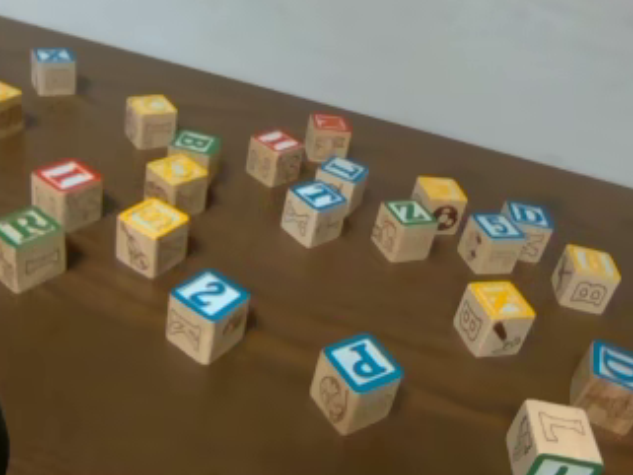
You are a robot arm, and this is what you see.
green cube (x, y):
<22, 245>
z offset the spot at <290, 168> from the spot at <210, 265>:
89 millimetres
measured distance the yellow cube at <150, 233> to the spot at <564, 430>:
230 millimetres
